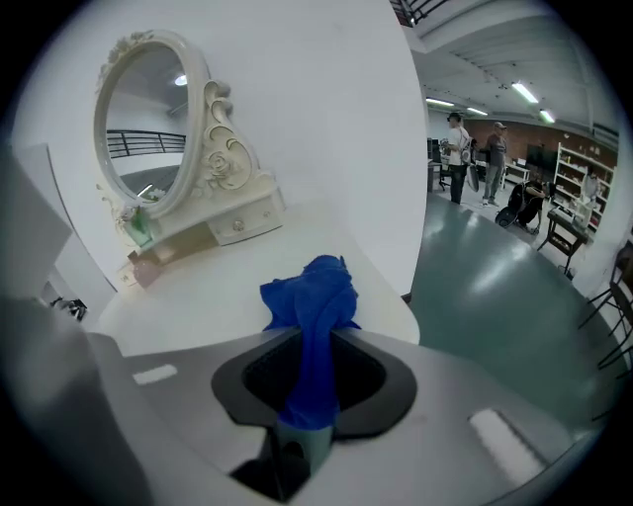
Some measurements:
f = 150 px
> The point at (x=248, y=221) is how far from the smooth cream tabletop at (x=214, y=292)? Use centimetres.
16.8 cm
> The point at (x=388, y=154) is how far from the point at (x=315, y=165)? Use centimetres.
24.0 cm
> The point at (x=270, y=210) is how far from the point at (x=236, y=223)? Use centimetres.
8.2 cm
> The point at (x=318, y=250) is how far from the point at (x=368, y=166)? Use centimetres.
34.7 cm
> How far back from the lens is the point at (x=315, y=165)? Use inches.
15.3 in
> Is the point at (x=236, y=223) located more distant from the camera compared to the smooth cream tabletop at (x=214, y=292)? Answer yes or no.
yes
